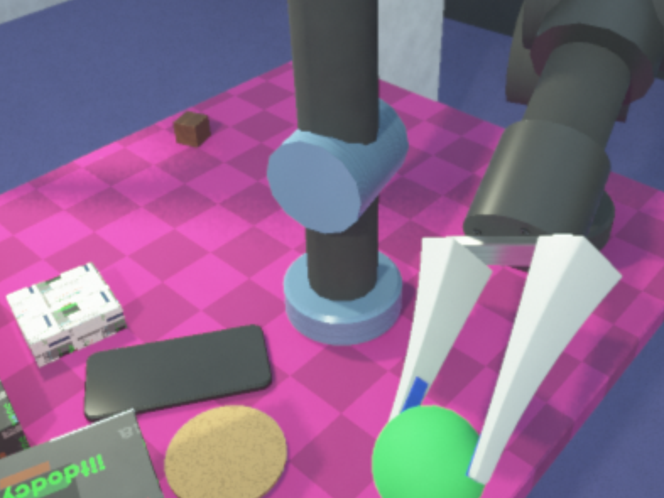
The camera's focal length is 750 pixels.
Going by depth from the camera, is the ball at (426, 466) the nearer one relative to the coaster at (225, 458)? Return JSON.
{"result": true}
When you look at this photo, can you tell me which of the two, the block at (191, 129) or the box at (66, 313), is positioned farther away from the camera that took it? Return JSON.
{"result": "block"}
From the camera, how far is pixel (267, 227), in inches? Round it. Return JSON.
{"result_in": 32}
Please determine how far apart the ball at (426, 466) and the block at (191, 129) are. I need it in inches. Round it. Return JSON.
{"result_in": 26}
Along the viewing direction, how far away is pixel (87, 362), in inches? Round it. Return JSON.
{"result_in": 26}
Pixel (68, 176) and pixel (310, 250): which of them is farther from the lens? Return JSON.
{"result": "pixel (68, 176)"}
